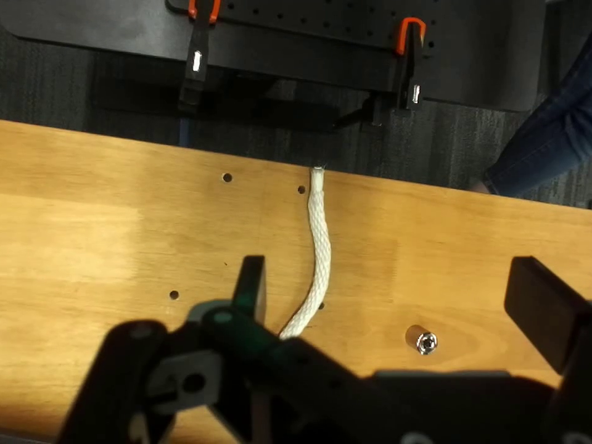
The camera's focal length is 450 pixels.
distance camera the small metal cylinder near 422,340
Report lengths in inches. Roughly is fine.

Close to 20 in.

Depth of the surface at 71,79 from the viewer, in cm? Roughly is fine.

Approximately 112 cm.

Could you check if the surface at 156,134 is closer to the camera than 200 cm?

Yes.

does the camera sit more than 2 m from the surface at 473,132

No.

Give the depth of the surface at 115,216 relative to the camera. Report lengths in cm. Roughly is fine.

Roughly 45 cm.

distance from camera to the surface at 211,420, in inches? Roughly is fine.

I'd say 19 in.

